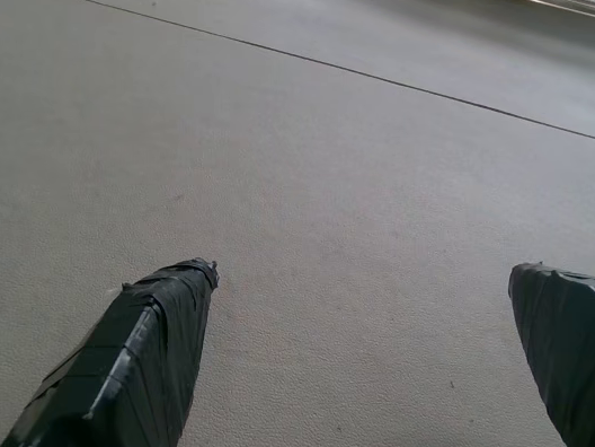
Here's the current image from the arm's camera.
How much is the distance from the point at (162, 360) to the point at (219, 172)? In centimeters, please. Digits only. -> 8.7
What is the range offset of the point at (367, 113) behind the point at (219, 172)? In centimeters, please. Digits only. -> 4.1
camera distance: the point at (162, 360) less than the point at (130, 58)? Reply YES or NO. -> YES.
